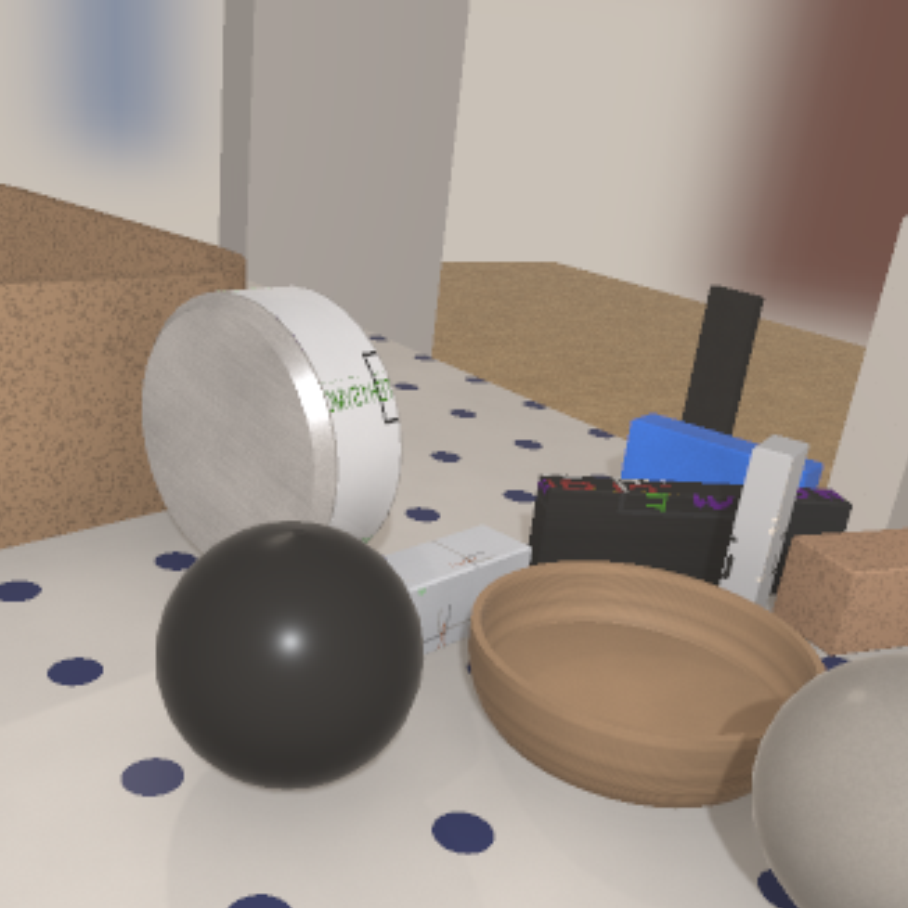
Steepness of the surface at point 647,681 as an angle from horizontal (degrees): 0
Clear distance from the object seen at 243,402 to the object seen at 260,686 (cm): 3.7
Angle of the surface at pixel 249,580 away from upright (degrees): 56
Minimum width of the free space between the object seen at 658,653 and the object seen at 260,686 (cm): 1.9
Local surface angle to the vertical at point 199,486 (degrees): 0
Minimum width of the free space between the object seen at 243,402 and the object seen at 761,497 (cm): 9.9
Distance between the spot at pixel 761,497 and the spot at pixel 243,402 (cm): 14.9
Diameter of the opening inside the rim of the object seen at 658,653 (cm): 8.3
